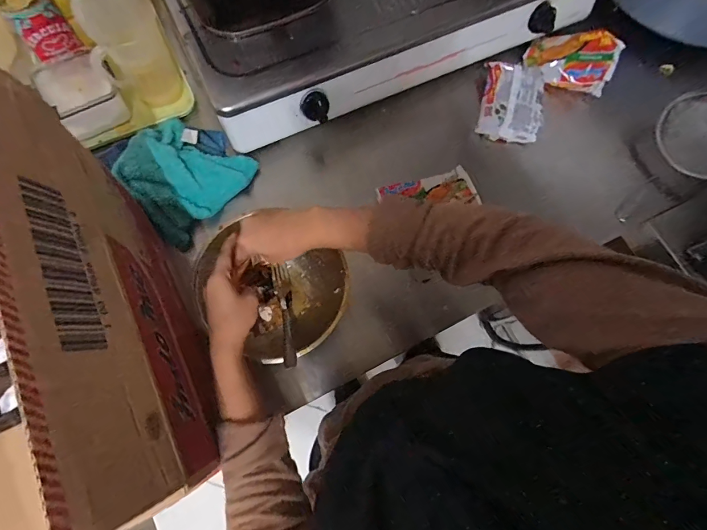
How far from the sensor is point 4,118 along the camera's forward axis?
27.4cm

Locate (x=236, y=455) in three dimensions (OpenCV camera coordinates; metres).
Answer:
(-0.110, 0.178, 0.354)

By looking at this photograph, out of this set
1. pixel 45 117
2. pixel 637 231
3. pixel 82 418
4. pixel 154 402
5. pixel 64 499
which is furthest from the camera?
pixel 637 231

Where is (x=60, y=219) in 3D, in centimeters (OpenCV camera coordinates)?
(-22.3, -3.5, 27.7)

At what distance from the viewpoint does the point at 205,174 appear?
0.548 meters

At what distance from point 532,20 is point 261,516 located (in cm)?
79.5

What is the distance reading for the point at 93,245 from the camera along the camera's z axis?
11.81 inches

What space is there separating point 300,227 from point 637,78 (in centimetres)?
91.8

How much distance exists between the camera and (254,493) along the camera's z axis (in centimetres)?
34.0

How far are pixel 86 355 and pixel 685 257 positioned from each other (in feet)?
2.532

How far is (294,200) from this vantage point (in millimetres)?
656

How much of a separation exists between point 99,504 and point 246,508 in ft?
0.526

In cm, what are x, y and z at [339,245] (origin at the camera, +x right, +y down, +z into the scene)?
(-1.6, -2.1, 40.3)

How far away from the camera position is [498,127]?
25.08 inches

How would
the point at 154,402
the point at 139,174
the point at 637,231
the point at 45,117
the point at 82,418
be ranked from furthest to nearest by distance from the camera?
the point at 637,231, the point at 139,174, the point at 45,117, the point at 154,402, the point at 82,418

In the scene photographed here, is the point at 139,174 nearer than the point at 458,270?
No

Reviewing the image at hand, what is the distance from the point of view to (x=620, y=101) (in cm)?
95.4

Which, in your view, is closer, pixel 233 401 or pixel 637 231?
pixel 233 401

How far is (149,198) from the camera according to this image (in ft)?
1.722

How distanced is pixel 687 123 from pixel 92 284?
0.963m

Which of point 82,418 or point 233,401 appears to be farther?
point 233,401

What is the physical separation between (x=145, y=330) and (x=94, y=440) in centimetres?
10.9

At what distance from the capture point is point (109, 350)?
0.859ft
